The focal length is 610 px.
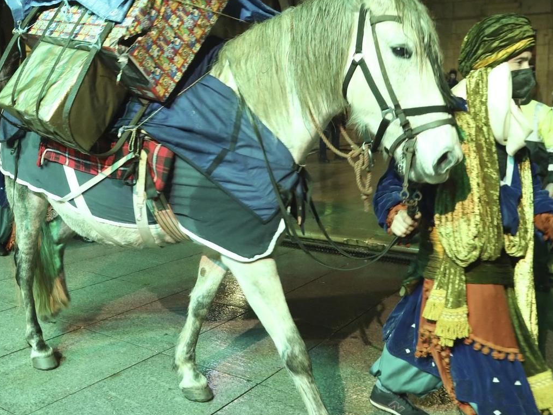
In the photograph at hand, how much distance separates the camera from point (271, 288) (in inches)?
105

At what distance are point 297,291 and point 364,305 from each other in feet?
2.02

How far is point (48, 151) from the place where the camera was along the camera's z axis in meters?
3.24

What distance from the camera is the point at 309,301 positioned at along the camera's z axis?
5025mm

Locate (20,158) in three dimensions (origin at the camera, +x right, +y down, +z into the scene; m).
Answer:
(-1.59, -0.30, 3.57)

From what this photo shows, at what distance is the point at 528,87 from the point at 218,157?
5.31ft

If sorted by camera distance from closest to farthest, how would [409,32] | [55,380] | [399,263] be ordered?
[409,32], [55,380], [399,263]

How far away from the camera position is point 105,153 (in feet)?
9.49

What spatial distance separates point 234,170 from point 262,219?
24 cm

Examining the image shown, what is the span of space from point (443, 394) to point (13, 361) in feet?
8.09

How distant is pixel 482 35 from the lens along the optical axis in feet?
8.83

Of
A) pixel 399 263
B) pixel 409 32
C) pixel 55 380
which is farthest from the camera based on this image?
pixel 399 263

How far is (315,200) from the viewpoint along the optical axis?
30.2ft

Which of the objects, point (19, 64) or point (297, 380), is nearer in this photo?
point (297, 380)

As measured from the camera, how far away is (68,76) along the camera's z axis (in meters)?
2.79

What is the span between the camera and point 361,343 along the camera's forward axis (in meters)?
4.18

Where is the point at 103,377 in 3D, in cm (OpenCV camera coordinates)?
(-99, 97, 348)

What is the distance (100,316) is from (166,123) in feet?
7.43

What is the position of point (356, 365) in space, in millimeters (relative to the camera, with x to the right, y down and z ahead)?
(451, 925, 3827)

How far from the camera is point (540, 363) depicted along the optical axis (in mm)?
2883

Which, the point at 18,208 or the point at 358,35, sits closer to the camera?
the point at 358,35

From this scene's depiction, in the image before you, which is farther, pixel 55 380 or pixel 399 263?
pixel 399 263

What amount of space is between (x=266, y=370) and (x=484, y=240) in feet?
5.23
